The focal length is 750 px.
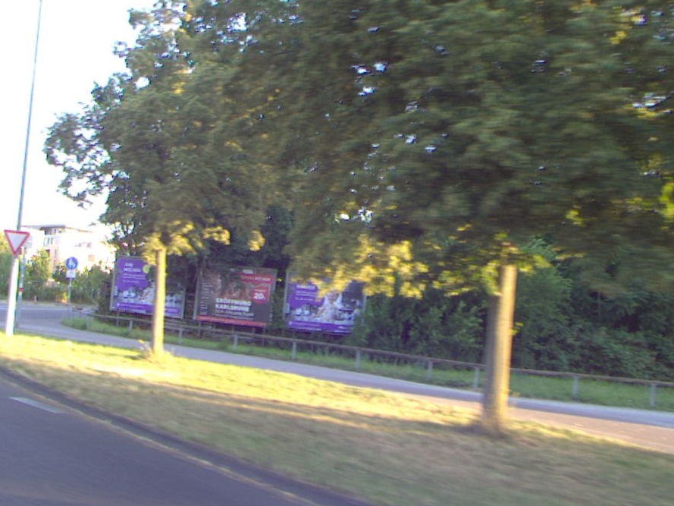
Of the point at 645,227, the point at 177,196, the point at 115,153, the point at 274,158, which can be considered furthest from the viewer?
the point at 115,153

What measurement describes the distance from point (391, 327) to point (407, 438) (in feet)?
66.0

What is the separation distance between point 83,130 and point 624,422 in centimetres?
1379

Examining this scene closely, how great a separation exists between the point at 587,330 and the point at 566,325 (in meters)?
1.20

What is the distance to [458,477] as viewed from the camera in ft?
27.0

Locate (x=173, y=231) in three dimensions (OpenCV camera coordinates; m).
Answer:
(-3.73, -0.48, 16.79)

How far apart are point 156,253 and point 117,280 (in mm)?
20618

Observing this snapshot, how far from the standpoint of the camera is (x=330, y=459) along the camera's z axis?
7.91 metres

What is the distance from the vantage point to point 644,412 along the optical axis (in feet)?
68.8

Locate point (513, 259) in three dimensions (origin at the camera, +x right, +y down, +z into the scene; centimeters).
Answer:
(270, 12, 1188)

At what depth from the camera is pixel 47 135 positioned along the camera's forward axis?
16441 millimetres

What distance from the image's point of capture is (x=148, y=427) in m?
8.30

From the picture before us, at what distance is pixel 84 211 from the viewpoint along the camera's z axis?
62.0 feet

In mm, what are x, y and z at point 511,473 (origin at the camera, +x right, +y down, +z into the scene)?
(2170, 2657, 9417)

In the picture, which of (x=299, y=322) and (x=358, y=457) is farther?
(x=299, y=322)

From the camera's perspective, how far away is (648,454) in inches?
498

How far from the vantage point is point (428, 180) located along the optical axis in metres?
9.21

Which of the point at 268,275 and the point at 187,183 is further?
the point at 268,275

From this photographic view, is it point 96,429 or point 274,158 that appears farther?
point 274,158

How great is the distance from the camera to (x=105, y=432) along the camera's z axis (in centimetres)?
824

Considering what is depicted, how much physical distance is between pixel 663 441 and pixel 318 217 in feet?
25.6

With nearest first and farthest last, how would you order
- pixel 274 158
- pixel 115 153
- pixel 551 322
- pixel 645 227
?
1. pixel 645 227
2. pixel 274 158
3. pixel 115 153
4. pixel 551 322

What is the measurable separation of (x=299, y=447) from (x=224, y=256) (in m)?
26.2
